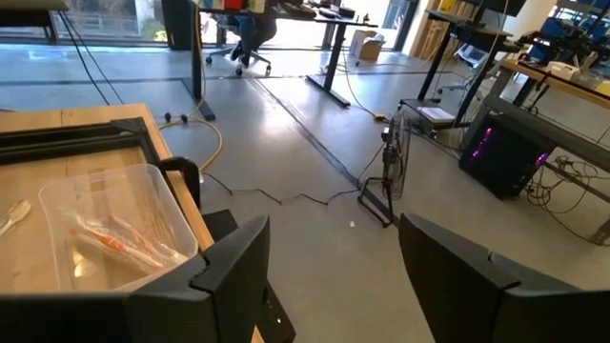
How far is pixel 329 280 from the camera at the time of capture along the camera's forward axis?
1.460m

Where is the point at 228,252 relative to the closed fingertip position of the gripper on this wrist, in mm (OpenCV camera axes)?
(-31, 1, -35)

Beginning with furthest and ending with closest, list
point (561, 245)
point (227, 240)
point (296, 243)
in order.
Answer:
point (561, 245)
point (296, 243)
point (227, 240)

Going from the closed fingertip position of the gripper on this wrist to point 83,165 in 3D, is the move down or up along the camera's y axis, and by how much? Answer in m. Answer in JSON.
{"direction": "up", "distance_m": 0.029}

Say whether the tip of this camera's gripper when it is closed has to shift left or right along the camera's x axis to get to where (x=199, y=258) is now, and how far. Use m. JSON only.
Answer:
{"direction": "left", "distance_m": 0.036}

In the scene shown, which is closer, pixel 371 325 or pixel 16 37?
pixel 371 325

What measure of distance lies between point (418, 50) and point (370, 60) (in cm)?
115.8

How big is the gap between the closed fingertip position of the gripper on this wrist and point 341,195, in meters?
1.896

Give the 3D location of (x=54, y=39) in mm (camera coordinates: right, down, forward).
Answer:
(-2476, -1272, 2946)

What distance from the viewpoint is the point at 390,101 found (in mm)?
3542

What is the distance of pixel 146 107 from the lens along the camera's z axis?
2.369 ft

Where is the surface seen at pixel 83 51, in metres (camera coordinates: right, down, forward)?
(-2.195, -1.150, 2.938)

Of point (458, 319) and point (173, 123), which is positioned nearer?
point (458, 319)

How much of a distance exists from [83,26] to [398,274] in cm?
376.2

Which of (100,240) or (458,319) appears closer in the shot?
(458,319)

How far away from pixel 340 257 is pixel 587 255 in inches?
69.35

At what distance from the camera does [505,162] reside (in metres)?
2.337

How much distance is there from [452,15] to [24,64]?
3609 millimetres

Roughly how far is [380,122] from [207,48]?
7.104 feet

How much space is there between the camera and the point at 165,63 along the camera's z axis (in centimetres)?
312.1

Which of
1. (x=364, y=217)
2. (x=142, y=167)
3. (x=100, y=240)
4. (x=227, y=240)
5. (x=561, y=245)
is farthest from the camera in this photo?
(x=561, y=245)

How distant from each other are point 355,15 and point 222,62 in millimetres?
1566

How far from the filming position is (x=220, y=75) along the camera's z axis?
3180 millimetres

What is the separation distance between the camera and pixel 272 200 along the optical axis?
5.975ft

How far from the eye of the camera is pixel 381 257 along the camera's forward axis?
1645mm

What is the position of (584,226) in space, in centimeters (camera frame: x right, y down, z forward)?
(204.8, 41.3, 228.4)

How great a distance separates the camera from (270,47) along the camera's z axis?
4126mm
